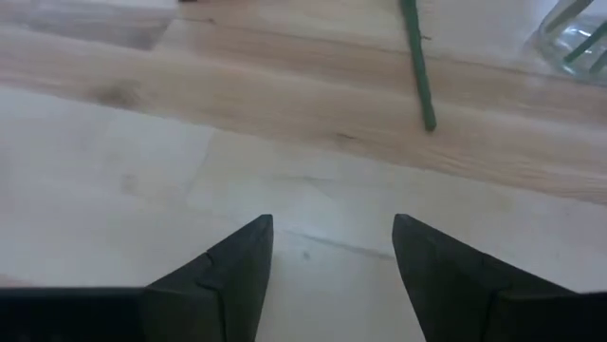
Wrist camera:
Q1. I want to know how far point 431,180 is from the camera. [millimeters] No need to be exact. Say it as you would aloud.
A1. One hundred forty-one millimetres.

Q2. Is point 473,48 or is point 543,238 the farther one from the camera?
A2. Point 473,48.

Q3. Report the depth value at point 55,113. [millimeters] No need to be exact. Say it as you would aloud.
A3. One hundred fifty-eight millimetres.

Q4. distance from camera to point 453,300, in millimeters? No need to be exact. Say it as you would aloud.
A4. Seventy-one millimetres.

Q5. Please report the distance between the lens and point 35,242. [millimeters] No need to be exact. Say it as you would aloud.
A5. One hundred twenty-six millimetres.

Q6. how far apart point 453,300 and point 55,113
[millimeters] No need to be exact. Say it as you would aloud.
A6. One hundred ninety-five millimetres.

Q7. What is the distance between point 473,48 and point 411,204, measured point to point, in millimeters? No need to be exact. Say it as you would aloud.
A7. One hundred thirteen millimetres.

